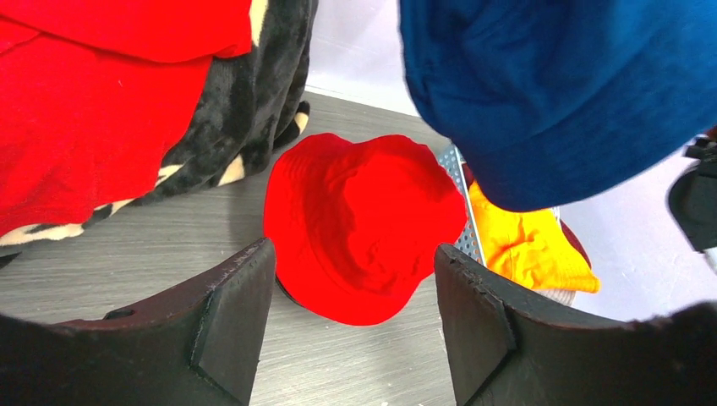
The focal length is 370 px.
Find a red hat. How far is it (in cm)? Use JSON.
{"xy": [364, 207], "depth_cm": 33.0}
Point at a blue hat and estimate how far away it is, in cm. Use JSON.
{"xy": [563, 88], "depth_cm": 19.7}
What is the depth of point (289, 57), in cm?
35.6
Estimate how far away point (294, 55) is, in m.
0.362
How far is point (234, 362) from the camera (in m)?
0.100
